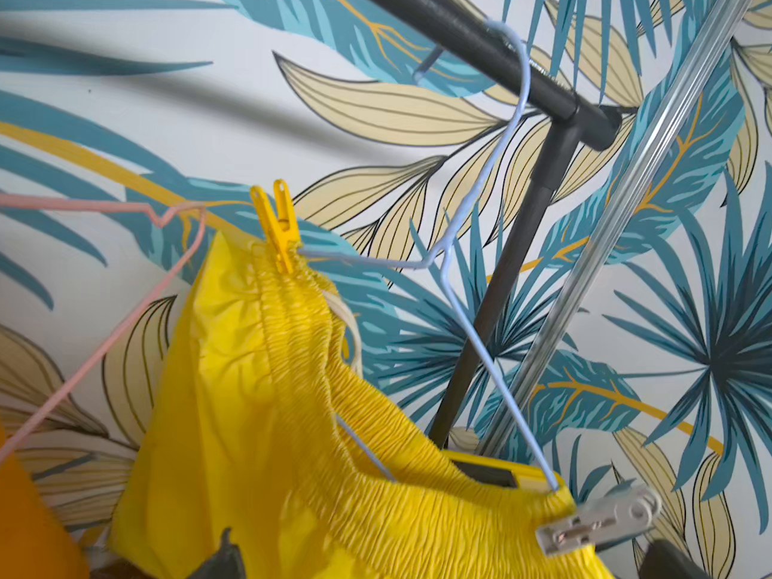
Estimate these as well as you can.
Input: Compared with the glossy yellow plastic clothespin at pixel (277, 224), does the pale translucent plastic clothespin at pixel (598, 523) have more room between it and the photo's bottom edge?
1. yes 2. no
Output: 2
Input: If the gripper drifted off the pale translucent plastic clothespin at pixel (598, 523) and ended up over the glossy yellow plastic clothespin at pixel (277, 224), which way did it drift, right or left?
1. right 2. left
Output: 2
Input: Scanning the photo bottom row first and moving up, which gets encountered earlier, the glossy yellow plastic clothespin at pixel (277, 224) or the pale translucent plastic clothespin at pixel (598, 523)?
1. the pale translucent plastic clothespin 2. the glossy yellow plastic clothespin
Output: 1
Input: Sweeping across the picture rightward, which of the pale translucent plastic clothespin at pixel (598, 523) or the glossy yellow plastic clothespin at pixel (277, 224) gets touched first?
1. the glossy yellow plastic clothespin 2. the pale translucent plastic clothespin
Output: 1
Input: If the two objects were actually the same size, which would look smaller in the image, the glossy yellow plastic clothespin at pixel (277, 224) or the pale translucent plastic clothespin at pixel (598, 523)?
1. the pale translucent plastic clothespin 2. the glossy yellow plastic clothespin
Output: 2
